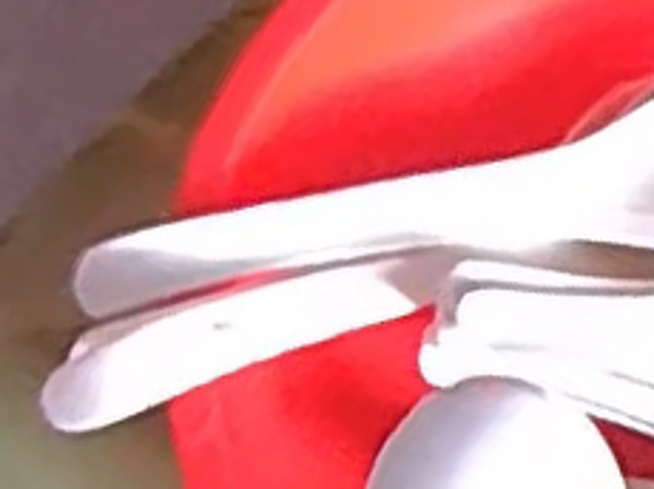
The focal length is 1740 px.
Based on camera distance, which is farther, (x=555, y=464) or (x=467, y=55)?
(x=467, y=55)

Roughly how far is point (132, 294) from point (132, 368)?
0.097ft

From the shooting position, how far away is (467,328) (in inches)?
14.53

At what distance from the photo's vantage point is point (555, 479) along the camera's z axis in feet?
0.853

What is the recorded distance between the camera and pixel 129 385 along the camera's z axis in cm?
36.1

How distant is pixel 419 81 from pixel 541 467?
183mm

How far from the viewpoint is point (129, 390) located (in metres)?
0.361

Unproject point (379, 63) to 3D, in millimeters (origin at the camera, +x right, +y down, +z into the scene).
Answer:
(13, -44, 424)

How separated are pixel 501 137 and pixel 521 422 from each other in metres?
0.179

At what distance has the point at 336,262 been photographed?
389 millimetres

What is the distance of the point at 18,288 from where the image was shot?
0.488 metres

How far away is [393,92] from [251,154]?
41 millimetres

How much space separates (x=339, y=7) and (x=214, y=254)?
0.239ft

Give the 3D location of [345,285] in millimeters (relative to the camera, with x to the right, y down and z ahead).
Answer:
(4, 9, 385)

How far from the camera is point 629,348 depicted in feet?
1.256

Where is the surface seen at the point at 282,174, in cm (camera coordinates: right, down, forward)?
(-1.0, -1.6, 41.1)

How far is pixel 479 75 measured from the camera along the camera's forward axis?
0.431m

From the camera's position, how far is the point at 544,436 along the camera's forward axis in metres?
0.264
